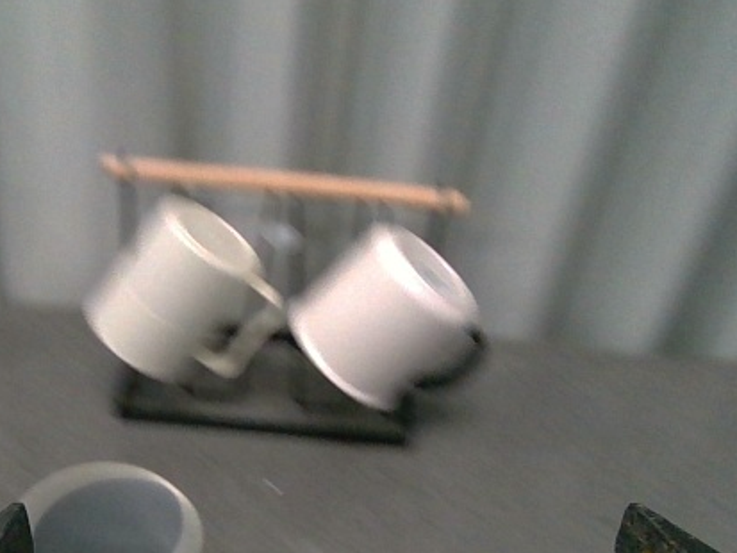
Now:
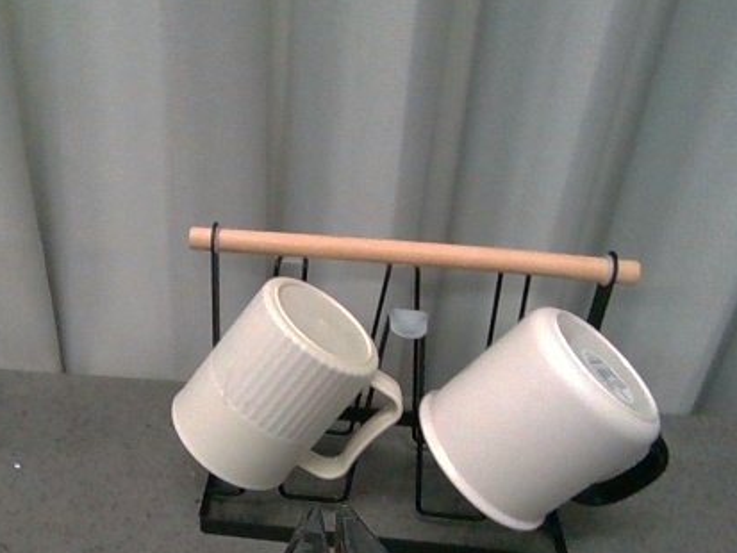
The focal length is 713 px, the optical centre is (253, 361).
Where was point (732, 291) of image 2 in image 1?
[559, 231]
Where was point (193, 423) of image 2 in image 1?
[106, 318]
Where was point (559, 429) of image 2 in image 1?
[391, 315]
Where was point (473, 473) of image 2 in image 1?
[334, 358]
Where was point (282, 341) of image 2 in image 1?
[177, 245]
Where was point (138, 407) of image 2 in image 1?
[60, 325]
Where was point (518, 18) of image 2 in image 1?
out of view
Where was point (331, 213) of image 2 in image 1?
[229, 152]
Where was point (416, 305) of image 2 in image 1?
[296, 228]
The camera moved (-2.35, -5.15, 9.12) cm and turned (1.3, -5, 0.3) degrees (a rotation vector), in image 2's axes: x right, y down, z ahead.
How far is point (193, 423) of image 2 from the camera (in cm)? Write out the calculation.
Match in image 1: (106, 318)
Lens distortion: small
Corrected for the turn = (106, 318) rotated by (-1.3, 5, -0.3) degrees = (170, 335)
Disparity in y = 335 - 423 = -88 px
Pixels from centre = 335 - 361 = -26 px
Depth = (focal length * move down - pixels from centre * move ahead) / disparity = (713 * (-5.15) - (-26) * 9.12) / (-88) = (-3671.95 - (-237.12)) / (-88) = -3434.83 / (-88) = 39.0 cm
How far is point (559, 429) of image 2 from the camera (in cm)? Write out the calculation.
Match in image 1: (391, 315)
Lens distortion: small
Corrected for the turn = (391, 315) rotated by (-1.3, 5, -0.3) degrees = (456, 330)
Disparity in x = 456 - 559 = -103 px
Pixels from centre = 456 - 253 = 203 px
Depth = (focal length * move right - pixels from centre * move ahead) / disparity = (713 * (-2.35) - 203 * 9.12) / (-103) = (-1675.55 - 1851.36) / (-103) = -3526.91 / (-103) = 34.2 cm
